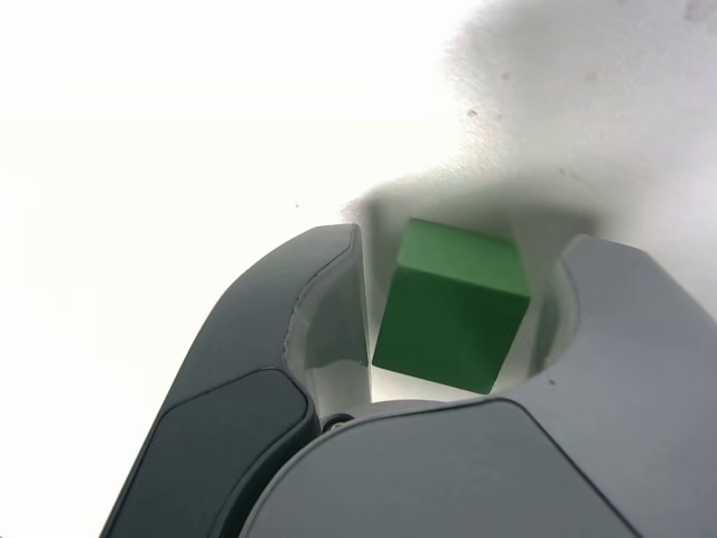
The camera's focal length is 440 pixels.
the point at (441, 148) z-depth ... 5.8 inches
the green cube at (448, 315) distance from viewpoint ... 4.9 inches
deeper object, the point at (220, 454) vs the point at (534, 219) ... the point at (534, 219)
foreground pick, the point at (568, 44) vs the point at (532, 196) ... the point at (568, 44)
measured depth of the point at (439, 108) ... 5.6 inches
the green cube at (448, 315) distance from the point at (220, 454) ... 3.0 inches
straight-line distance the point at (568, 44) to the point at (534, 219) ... 2.1 inches
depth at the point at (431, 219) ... 6.3 inches
